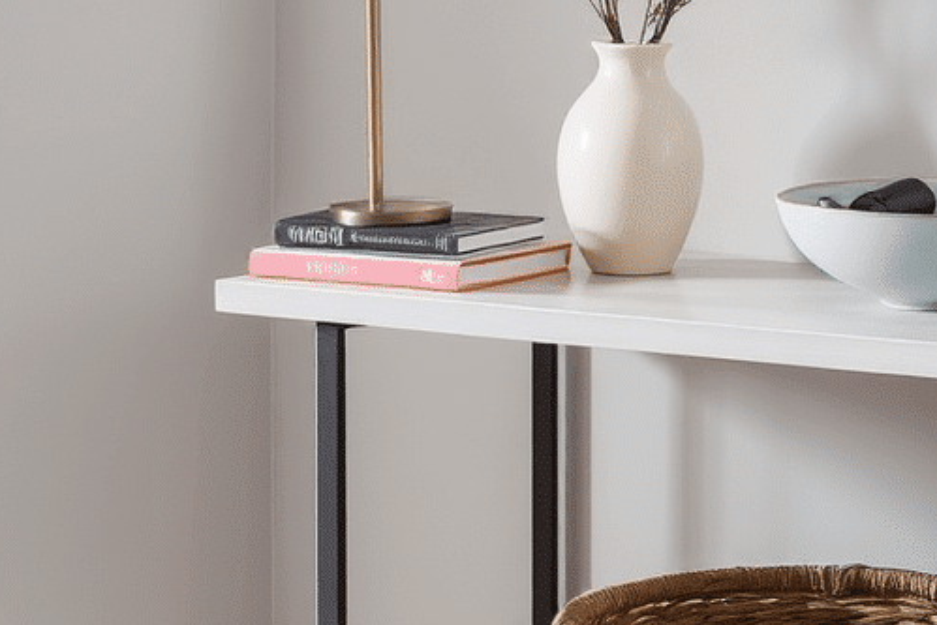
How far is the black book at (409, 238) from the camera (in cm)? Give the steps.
Edge pixels: (273, 232), (540, 236)
True span ~ 21.6 cm
Span in pixels = sqrt((540 - 273)**2 + (236 - 232)**2) = 267 px
Focal length ~ 3080 px
Distance = focal length * true span / span in pixels = 3080 * 21.6 / 267 = 249.2 cm
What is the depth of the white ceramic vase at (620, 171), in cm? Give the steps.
Edge pixels: (629, 43), (629, 274)
True span ~ 19.0 cm
Span in pixels = 274 - 43 = 231 px
Distance = focal length * true span / span in pixels = 3080 * 19.0 / 231 = 253.3 cm
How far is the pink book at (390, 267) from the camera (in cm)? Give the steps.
Edge pixels: (247, 271), (568, 267)
True span ~ 25.8 cm
Span in pixels = sqrt((568 - 247)**2 + (271 - 267)**2) = 321 px
Distance = focal length * true span / span in pixels = 3080 * 25.8 / 321 = 247.6 cm
